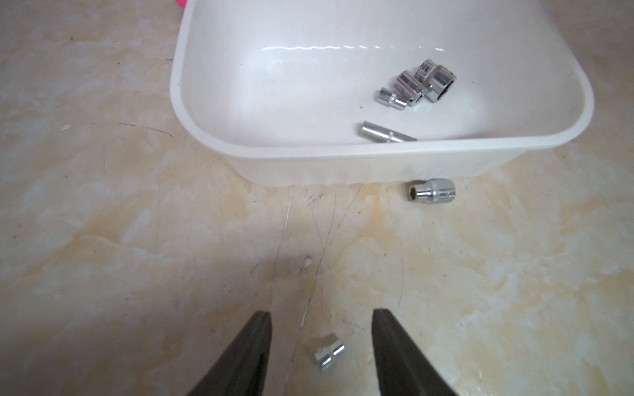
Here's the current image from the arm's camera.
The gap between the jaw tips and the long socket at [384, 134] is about 15cm.
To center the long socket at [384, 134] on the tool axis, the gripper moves 5cm right and 5cm up.
